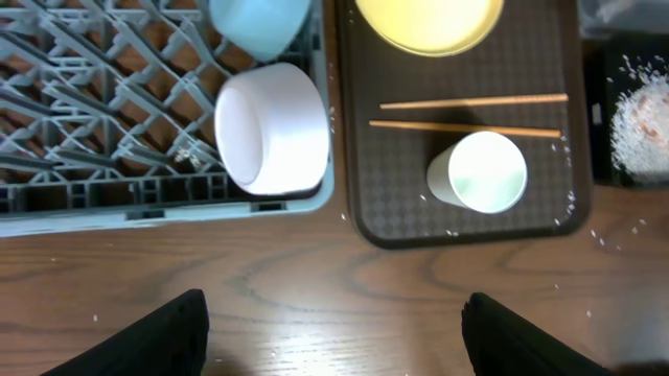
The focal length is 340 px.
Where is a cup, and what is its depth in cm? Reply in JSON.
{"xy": [477, 172], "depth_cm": 31.4}
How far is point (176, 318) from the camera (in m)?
0.078
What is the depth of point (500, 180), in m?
0.317
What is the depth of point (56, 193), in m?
0.332
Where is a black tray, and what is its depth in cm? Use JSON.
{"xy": [524, 63], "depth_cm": 41.7}
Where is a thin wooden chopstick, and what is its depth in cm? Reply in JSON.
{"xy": [442, 126], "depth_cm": 39.8}
